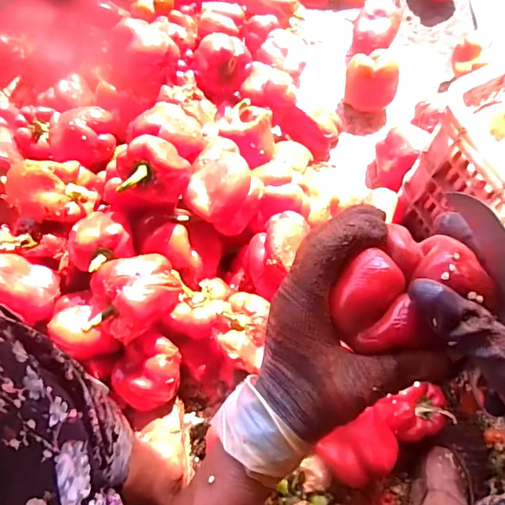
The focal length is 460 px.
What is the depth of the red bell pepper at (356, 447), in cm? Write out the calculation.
Opposite edges: (332, 473), (392, 430)
True span ≈ 9.3 cm
Span in the image = sqrt((392 - 332)^2 + (473 - 430)^2) = 74 px
Distance from the camera = focal length * true span / span in the image = 460 * 9.3 / 74 = 57.8 cm
